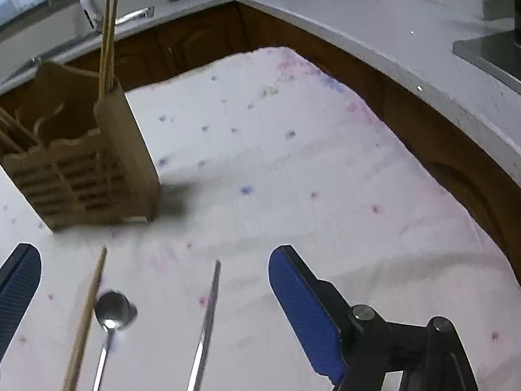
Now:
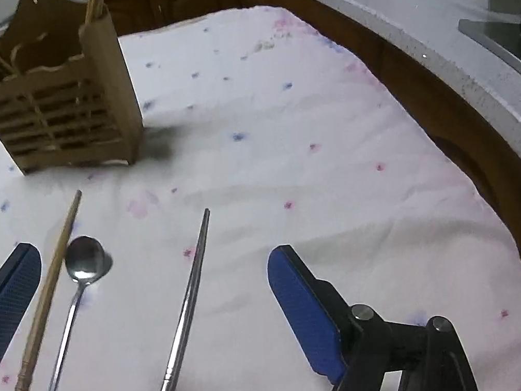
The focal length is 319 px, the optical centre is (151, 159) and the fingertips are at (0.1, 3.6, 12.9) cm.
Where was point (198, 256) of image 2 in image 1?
[211, 303]
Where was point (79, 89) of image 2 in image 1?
[98, 159]
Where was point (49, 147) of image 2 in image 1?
[75, 208]
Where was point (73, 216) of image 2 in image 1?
[100, 272]
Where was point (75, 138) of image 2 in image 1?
[98, 200]
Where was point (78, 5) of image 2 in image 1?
[91, 78]
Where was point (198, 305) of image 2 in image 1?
[212, 343]
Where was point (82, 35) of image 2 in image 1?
[97, 112]
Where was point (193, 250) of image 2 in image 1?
[206, 299]
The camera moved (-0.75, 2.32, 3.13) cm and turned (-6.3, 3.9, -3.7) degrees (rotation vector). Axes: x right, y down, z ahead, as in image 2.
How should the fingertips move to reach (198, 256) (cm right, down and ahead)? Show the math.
Match in image 1: (211, 303)
Lens distortion: too large to triangulate
Estimated depth ≈ 21.1 cm
Right of the camera ≈ 3.3 cm
Down from the camera ≈ 6.7 cm
From the fingertips = (right, down, depth) − fingertips = (3.3, 6.7, 21.1) − (0.1, 3.6, 12.9) = (3.2, 3.1, 8.2) cm
Between the fingers? no
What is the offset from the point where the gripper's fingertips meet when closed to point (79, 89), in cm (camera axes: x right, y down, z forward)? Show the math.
Match in image 1: (98, 159)
Lens distortion: too large to triangulate
Estimated depth ≈ 26.5 cm
Right of the camera ≈ -6.1 cm
Down from the camera ≈ -6.0 cm
From the fingertips = (right, down, depth) − fingertips = (-6.1, -6.0, 26.5) − (0.1, 3.6, 12.9) = (-6.2, -9.6, 13.6) cm
Between the fingers? no
